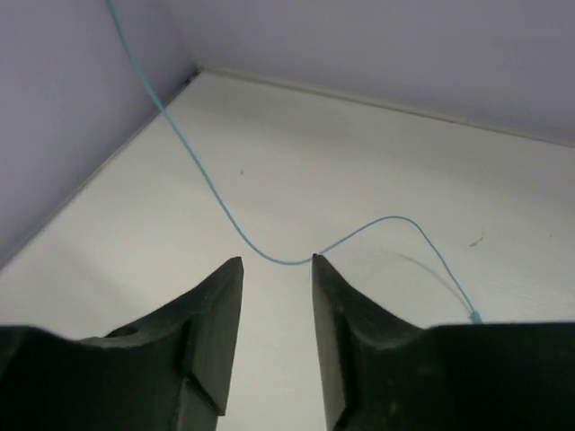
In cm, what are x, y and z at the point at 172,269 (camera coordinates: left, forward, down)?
(16.9, 51.6, 7.5)

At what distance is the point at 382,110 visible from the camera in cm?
59.1

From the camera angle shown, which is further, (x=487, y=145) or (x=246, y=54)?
(x=246, y=54)

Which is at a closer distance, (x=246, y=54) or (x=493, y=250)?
(x=493, y=250)

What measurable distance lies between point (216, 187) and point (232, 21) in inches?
13.22

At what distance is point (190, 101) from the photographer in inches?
30.12

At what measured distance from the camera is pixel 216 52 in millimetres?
775

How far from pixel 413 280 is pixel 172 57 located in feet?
2.290

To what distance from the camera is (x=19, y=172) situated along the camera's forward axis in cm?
62.8

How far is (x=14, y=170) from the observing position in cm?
62.0

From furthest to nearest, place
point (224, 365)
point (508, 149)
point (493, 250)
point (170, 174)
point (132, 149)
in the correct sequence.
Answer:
point (132, 149) → point (170, 174) → point (508, 149) → point (493, 250) → point (224, 365)

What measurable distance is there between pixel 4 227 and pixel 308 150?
56.7 cm

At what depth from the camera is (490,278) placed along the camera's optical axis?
39.1cm

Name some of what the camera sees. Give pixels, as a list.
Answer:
- thin light-blue cable (199,165)

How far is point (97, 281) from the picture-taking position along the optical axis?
1.779 ft

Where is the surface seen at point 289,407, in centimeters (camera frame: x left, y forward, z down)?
(0.0, 37.2, 19.9)

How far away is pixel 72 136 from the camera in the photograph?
677mm

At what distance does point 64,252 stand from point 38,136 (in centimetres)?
22.0
